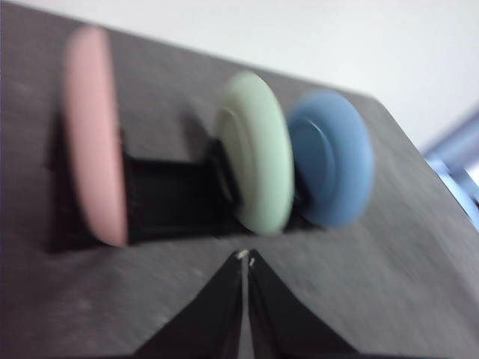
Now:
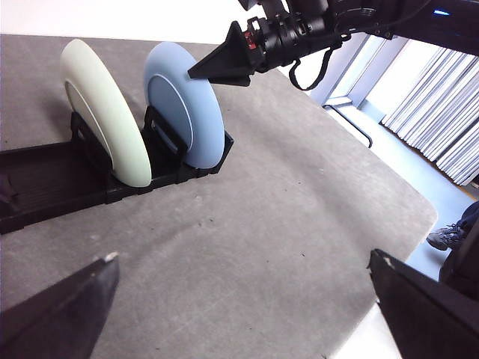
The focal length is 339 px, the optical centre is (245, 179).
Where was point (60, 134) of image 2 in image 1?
[190, 151]
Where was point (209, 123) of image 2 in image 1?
[354, 188]
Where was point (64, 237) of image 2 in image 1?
[173, 265]
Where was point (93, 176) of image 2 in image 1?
[211, 205]
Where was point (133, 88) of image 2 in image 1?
hidden
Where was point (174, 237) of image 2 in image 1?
hidden
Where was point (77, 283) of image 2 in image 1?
on the gripper
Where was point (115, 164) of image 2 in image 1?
[246, 207]
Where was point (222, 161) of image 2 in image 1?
hidden
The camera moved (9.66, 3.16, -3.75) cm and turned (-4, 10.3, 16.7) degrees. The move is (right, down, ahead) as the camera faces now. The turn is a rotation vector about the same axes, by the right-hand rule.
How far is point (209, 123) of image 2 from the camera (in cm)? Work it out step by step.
Same point in image 1: (354, 188)
Lens distortion: small
With the camera's turn undone = (354, 188) rotated by (4, -10.3, -16.7) degrees = (286, 143)
Parallax in x = 286 − 209 = 77 px
Pixels from centre = 286 − 245 = 41 px
Depth = (focal length × move right − pixels from centre × move ahead) / parallax = (339 × 9.66 − 41 × (-3.75)) / 77 = (3274.74 − (-153.75)) / 77 = 3428.49 / 77 = 44.5 cm
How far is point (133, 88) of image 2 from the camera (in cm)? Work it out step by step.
Same point in image 1: hidden, so can't triangulate
Estimated depth ≈ 70.1 cm
